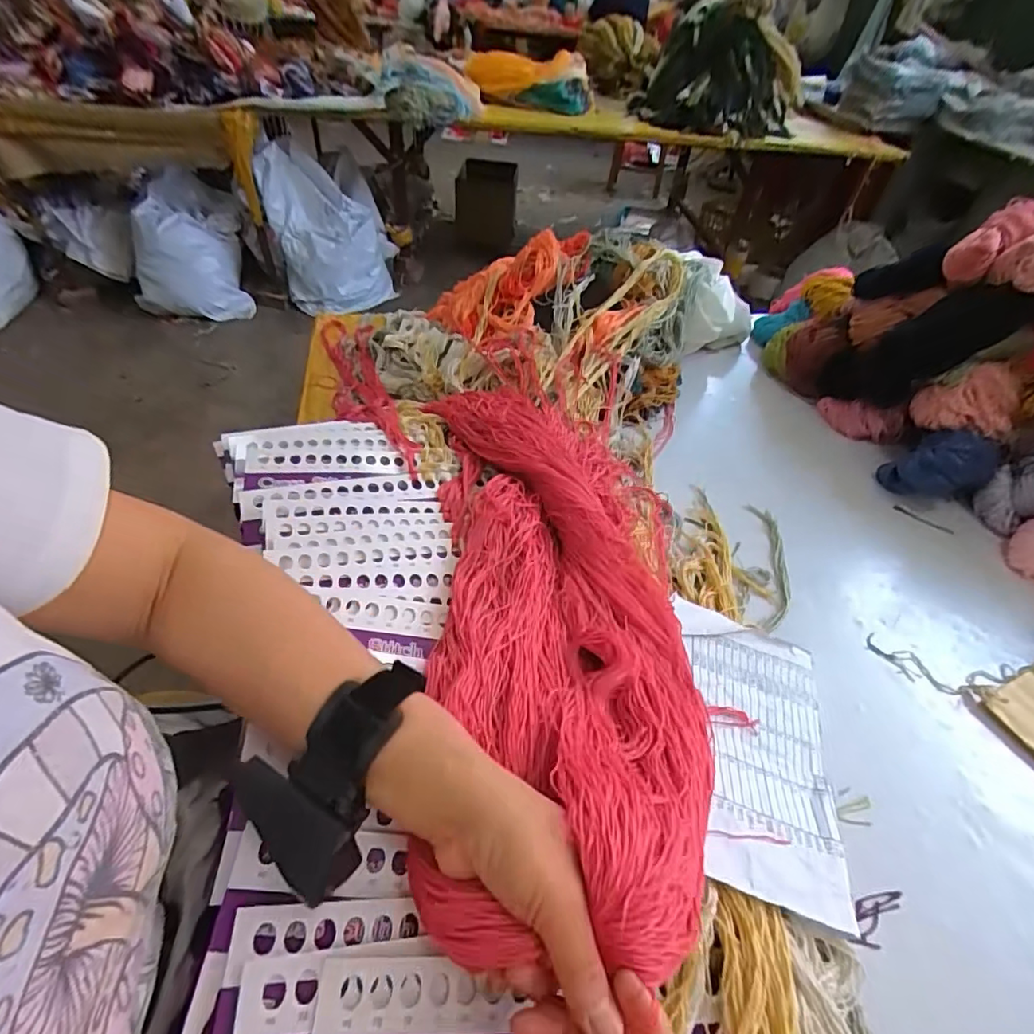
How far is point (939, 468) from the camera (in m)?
0.587
